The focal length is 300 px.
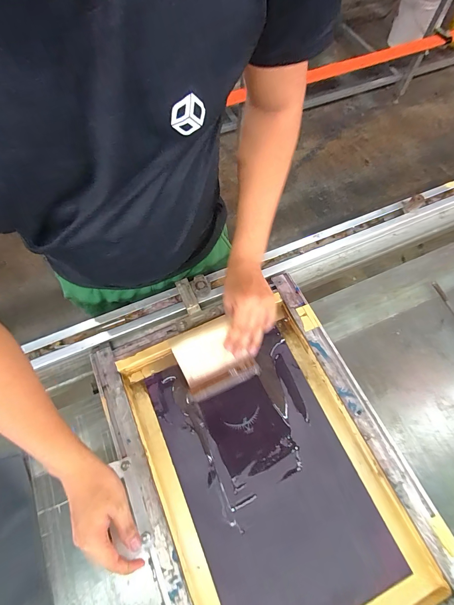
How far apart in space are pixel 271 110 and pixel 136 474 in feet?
1.768

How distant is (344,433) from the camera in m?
0.490

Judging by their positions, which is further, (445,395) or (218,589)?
(445,395)

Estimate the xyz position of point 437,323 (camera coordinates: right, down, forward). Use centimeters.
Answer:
(40.0, 3.9, 56.9)

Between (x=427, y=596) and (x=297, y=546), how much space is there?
16.8 cm

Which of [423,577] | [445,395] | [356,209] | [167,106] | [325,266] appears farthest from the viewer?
[356,209]

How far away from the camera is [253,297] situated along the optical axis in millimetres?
446

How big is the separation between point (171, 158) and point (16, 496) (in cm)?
53.8

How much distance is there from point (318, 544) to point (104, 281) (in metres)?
0.490

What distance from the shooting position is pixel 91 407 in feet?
1.713

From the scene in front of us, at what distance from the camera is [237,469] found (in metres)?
0.472

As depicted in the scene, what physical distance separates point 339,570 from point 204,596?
18.9 cm

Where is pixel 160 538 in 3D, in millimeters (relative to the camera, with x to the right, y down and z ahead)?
(-91, 326, 414)

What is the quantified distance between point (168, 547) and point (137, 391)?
8.86 inches

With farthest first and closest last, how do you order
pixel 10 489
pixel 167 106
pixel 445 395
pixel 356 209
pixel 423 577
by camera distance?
pixel 356 209 → pixel 445 395 → pixel 10 489 → pixel 423 577 → pixel 167 106

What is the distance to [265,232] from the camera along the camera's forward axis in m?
0.466

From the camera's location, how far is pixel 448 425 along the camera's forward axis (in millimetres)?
496

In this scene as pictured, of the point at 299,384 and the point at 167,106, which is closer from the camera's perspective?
the point at 167,106

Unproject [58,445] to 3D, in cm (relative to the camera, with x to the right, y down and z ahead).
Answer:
(-20.1, 17.1, 35.7)

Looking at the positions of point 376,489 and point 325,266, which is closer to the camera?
point 376,489

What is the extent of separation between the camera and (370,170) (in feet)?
5.860

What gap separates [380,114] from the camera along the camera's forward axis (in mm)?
1812

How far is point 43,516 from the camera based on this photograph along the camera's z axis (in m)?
0.446
